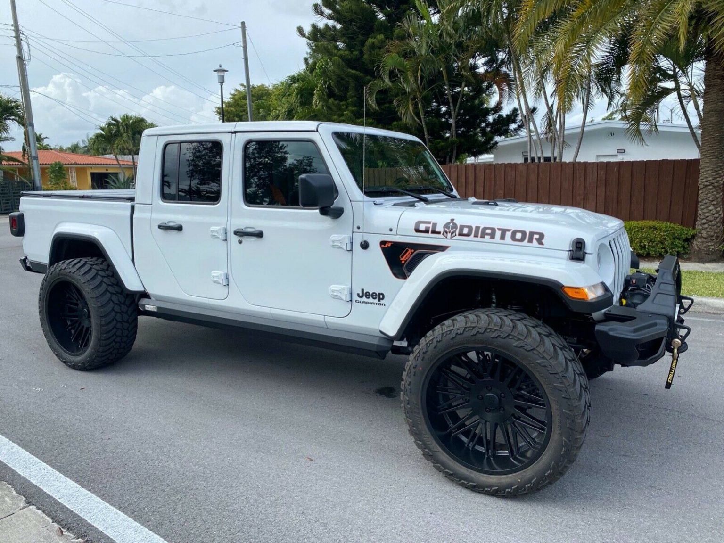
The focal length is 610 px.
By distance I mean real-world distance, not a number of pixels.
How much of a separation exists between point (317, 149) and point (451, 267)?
1297mm

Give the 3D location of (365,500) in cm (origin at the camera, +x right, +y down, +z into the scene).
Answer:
(2, 121, 325)

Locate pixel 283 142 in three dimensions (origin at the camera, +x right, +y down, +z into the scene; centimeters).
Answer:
(-53, -88, 418)

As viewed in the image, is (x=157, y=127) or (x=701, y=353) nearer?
(x=157, y=127)

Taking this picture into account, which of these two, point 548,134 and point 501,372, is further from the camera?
point 548,134

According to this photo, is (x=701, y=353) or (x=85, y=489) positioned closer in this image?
(x=85, y=489)

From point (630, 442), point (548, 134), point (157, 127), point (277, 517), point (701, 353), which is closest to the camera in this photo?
point (277, 517)

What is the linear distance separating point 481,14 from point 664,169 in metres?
5.84

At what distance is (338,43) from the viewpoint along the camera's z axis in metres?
22.6

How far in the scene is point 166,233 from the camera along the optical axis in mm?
4684

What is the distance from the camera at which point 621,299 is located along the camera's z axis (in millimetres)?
3725

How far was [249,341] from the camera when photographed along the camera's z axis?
6.18 m

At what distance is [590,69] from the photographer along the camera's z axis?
10.3 m

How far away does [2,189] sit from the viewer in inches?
1189

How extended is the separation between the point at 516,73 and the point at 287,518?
14844 millimetres

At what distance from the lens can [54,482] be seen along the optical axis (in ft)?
11.2

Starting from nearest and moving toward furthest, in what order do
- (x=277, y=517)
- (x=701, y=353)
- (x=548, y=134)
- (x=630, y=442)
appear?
(x=277, y=517) < (x=630, y=442) < (x=701, y=353) < (x=548, y=134)

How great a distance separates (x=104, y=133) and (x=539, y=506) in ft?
167

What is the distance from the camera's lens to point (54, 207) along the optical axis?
18.1 ft

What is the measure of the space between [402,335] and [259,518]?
4.19ft

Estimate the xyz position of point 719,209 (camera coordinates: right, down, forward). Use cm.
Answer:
(653, -113, 1120)

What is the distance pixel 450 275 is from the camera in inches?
132

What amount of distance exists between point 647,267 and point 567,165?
3562 mm
